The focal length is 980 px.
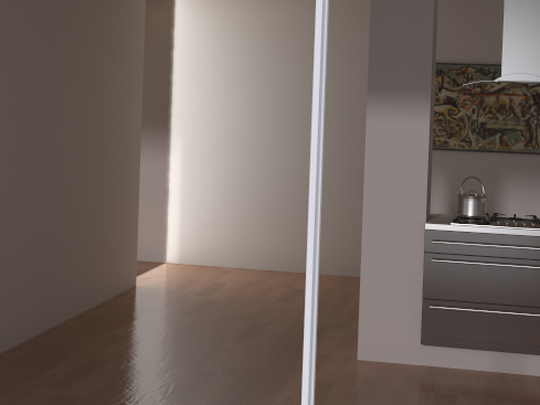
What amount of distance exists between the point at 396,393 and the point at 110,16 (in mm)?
3706

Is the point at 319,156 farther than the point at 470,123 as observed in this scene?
No

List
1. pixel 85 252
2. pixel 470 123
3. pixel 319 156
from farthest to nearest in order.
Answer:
pixel 470 123 → pixel 85 252 → pixel 319 156

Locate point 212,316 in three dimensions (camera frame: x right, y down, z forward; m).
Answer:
(-0.43, 0.85, 7.45)

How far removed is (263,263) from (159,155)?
1467mm

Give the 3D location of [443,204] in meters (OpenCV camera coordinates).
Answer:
(1.60, 0.02, 9.05)

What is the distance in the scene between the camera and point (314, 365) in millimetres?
2902

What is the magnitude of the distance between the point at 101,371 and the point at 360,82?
426 centimetres

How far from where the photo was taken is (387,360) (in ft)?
20.7

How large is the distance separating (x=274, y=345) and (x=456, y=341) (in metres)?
1.24

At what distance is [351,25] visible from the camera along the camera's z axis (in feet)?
29.8

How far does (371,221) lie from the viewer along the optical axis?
6247 mm

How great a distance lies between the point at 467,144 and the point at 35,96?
4.19 meters

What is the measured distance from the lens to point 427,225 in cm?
609

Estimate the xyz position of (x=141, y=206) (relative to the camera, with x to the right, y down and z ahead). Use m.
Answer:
(-1.26, 0.04, 9.72)

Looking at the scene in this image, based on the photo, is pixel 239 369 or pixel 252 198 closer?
pixel 239 369

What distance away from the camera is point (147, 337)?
6752 millimetres

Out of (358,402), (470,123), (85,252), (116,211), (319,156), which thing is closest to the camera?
(319,156)

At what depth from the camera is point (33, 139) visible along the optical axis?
6.43 m

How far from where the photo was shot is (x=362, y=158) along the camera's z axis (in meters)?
9.18

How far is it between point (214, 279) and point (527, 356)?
11.5 feet

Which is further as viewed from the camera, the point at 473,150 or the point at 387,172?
the point at 473,150

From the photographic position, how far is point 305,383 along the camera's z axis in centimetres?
288
